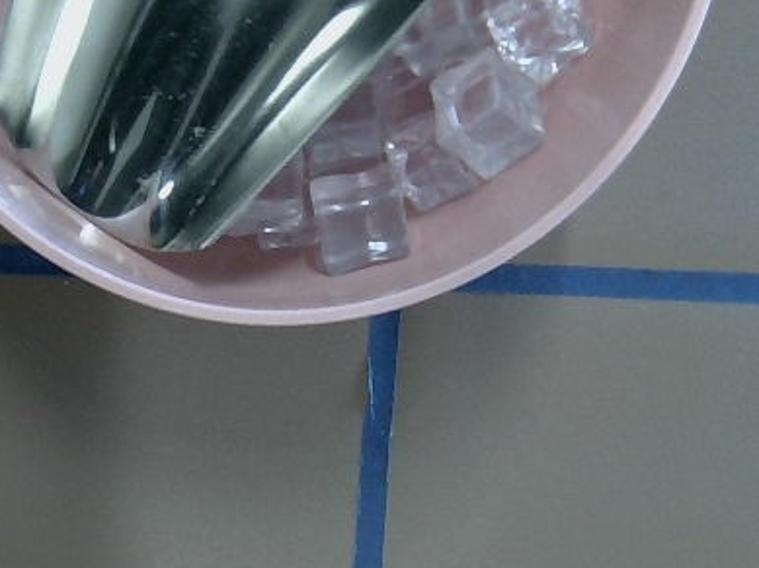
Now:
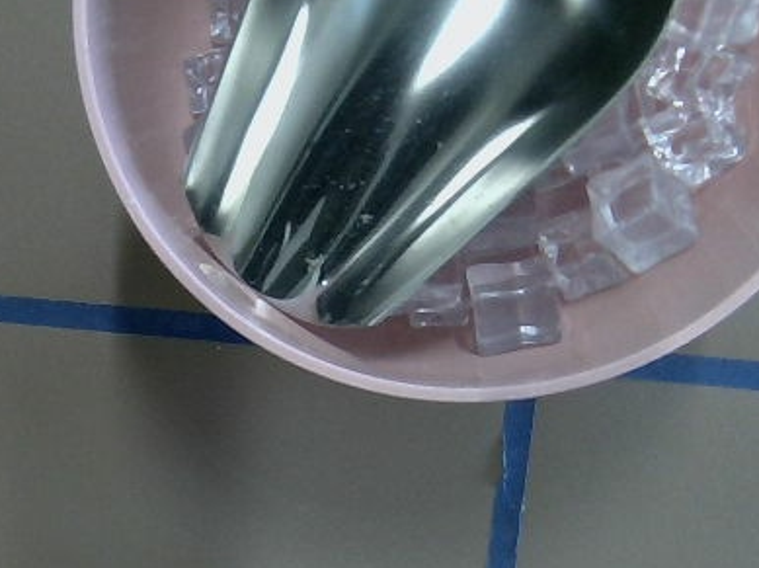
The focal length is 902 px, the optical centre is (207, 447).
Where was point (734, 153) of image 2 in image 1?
[580, 44]
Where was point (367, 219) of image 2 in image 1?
[199, 132]
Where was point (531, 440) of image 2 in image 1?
[397, 360]
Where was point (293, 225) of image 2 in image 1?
[118, 139]
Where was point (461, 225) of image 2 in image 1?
[293, 131]
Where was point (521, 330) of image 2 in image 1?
[370, 247]
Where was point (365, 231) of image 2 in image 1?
[198, 144]
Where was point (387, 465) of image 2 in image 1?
[251, 397]
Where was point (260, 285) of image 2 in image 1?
[90, 206]
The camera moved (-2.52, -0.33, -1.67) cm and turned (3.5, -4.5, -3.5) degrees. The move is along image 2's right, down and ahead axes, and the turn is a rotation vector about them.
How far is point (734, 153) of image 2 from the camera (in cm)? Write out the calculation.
Match in image 1: (580, 44)
Lens distortion: small
Without the rotation = (580, 44) rotated by (-3.5, 4.5, 3.5) degrees = (678, 121)
Parallax in x = 678 − 734 = -56 px
Pixels from centre = 678 − 207 = 471 px
Depth = (focal length × move right − pixels from centre × move ahead) ÷ parallax = (902 × (-2.52) − 471 × (-1.67)) ÷ (-56) = (-2273.04 − (-786.57)) ÷ (-56) = -1486.47 ÷ (-56) = 26.5 cm
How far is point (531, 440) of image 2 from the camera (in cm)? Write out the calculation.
Match in image 1: (397, 360)
Lens distortion: small
Without the rotation = (397, 360) rotated by (-3.5, 4.5, 3.5) degrees = (475, 428)
Parallax in x = 475 − 531 = -56 px
Pixels from centre = 475 − 207 = 268 px
Depth = (focal length × move right − pixels from centre × move ahead) ÷ parallax = (902 × (-2.52) − 268 × (-1.67)) ÷ (-56) = (-2273.04 − (-447.56)) ÷ (-56) = -1825.48 ÷ (-56) = 32.6 cm
